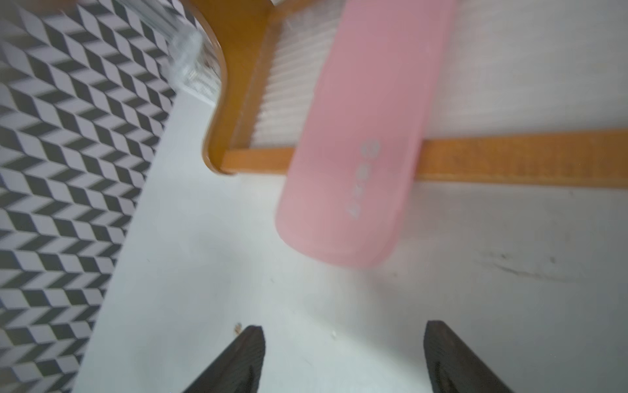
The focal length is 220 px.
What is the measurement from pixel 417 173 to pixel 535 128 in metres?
0.06

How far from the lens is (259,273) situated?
175 mm

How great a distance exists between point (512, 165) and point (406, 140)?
0.04m

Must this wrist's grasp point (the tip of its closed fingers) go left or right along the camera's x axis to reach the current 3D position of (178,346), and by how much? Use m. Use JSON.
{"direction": "left", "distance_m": 0.139}

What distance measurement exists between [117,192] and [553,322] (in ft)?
1.86

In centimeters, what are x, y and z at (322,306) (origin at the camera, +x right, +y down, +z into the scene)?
(0.1, 6.2, 14.1)

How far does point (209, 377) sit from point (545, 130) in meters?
0.16

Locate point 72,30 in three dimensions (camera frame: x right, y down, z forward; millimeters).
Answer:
(-404, -258, 356)

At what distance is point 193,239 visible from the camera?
23.8 centimetres

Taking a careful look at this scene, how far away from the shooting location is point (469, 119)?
0.12 m

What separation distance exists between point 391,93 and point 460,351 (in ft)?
0.38

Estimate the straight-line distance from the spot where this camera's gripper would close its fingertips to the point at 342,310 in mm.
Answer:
42

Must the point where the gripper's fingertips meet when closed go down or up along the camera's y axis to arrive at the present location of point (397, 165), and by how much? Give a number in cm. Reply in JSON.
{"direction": "up", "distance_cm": 6.8}

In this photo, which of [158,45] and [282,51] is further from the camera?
[158,45]

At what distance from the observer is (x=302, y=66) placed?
21.2 centimetres

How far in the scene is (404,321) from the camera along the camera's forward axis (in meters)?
0.12

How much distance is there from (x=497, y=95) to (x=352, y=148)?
0.08m

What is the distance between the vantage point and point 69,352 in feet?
1.19

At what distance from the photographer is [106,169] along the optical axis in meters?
0.39

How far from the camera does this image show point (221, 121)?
0.22m

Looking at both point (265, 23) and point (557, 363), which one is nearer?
point (557, 363)

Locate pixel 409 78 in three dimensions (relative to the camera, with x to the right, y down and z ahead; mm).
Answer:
(49, -63, 121)

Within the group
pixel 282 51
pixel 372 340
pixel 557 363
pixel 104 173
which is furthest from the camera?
pixel 104 173

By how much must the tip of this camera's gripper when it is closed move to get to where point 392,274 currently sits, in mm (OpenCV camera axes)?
(34, -13, 29)

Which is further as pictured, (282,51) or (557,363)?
(282,51)

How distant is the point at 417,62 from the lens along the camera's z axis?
4.75 inches

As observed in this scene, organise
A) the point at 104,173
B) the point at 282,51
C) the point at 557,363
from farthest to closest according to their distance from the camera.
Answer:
the point at 104,173, the point at 282,51, the point at 557,363
